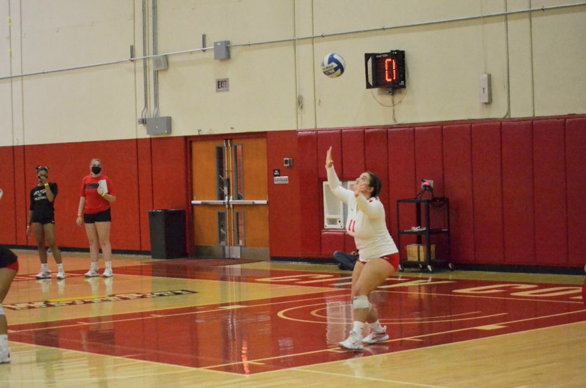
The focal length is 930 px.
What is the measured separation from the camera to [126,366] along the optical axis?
9102 millimetres

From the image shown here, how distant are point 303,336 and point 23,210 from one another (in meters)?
18.4

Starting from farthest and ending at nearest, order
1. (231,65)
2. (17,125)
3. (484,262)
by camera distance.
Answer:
(17,125)
(231,65)
(484,262)

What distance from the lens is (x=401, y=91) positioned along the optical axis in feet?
61.9

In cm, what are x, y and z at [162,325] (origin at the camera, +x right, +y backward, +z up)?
(-168, -1200, -169)

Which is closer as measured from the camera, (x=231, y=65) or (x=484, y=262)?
(x=484, y=262)

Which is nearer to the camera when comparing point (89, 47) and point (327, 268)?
point (327, 268)

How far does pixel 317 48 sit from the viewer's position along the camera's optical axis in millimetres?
20297

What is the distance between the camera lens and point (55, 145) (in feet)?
85.5

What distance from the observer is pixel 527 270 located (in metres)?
17.3

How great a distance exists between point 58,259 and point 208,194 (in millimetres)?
5299

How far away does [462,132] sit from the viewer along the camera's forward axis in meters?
17.9

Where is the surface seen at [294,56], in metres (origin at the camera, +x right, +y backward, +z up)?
(0.04, -20.70, 3.06)

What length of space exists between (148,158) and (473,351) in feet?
51.2

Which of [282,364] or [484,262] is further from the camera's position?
[484,262]

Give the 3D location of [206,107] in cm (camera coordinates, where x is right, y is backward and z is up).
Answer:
(-209, -2241, 208)

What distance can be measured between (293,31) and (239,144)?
10.2 feet

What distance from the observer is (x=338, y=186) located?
10117 mm

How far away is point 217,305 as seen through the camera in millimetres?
13977

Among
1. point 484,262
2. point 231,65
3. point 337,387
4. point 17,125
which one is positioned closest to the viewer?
point 337,387

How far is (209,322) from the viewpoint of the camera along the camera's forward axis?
39.9ft

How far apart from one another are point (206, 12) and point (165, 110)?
8.87 ft

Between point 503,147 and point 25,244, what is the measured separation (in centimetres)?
1535
